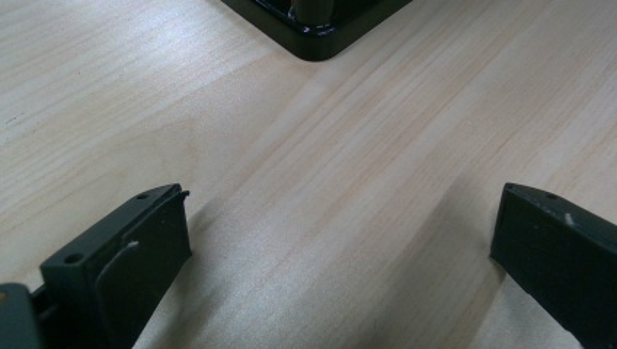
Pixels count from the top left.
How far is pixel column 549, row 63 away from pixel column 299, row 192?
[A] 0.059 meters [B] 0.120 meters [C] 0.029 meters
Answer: B
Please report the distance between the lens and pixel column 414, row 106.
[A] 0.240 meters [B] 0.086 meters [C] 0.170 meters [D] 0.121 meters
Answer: D
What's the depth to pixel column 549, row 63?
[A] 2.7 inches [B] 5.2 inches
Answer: B
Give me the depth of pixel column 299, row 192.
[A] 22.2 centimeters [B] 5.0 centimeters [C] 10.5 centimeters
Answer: C
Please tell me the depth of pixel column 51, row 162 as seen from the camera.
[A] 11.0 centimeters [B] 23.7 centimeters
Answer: A
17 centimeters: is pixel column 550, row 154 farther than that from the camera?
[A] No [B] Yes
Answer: A
